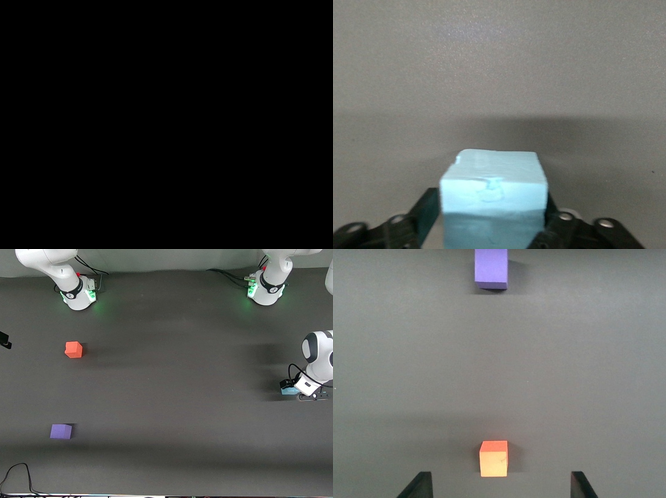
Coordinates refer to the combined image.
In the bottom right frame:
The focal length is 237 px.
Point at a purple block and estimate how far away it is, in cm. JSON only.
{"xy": [491, 268], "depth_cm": 44.7}
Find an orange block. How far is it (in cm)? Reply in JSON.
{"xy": [493, 458], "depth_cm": 53.2}
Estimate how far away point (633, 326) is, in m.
0.52
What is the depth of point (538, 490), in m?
0.61
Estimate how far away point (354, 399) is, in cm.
56.5
